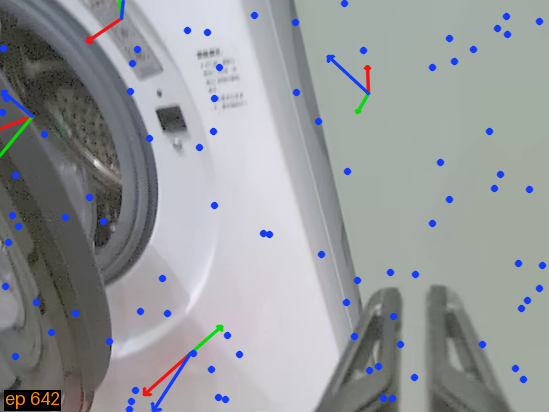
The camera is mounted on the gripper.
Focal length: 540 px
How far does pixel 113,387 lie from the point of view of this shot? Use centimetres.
I'd say 67.8 cm.

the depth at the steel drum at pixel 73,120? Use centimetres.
Somewhere near 57.0 cm.

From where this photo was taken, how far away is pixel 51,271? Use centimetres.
Somewhere near 41.0 cm.

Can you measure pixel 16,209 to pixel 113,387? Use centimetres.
About 35.3 cm apart.

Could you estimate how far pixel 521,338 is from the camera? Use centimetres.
Roughly 50.0 cm from the viewpoint.

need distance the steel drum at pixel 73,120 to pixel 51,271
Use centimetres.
Around 20.6 cm.

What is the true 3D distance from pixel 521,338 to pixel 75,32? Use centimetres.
Roughly 49.8 cm.

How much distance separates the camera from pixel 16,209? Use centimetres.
Approximately 39.8 cm.

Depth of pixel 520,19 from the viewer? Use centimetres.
Estimated at 39.0 cm.

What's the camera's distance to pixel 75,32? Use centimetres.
About 51.4 cm.

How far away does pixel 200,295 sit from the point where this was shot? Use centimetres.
It's about 57.6 cm away.

